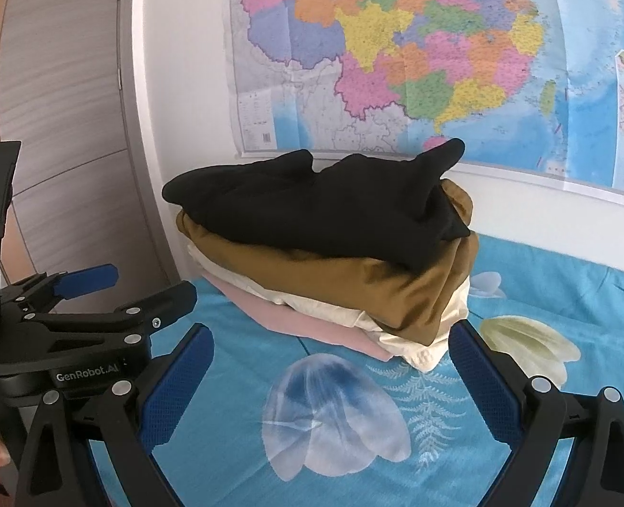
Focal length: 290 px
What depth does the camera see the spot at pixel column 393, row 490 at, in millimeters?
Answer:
About 166 mm.
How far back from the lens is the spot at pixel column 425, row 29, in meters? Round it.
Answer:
About 0.30 m.
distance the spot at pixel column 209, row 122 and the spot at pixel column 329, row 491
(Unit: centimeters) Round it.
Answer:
About 85 cm.
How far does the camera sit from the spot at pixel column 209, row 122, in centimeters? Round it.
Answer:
About 74 cm.
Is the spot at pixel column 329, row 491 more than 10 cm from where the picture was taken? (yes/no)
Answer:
Yes.
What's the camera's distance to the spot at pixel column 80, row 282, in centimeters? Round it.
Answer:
About 17 cm.
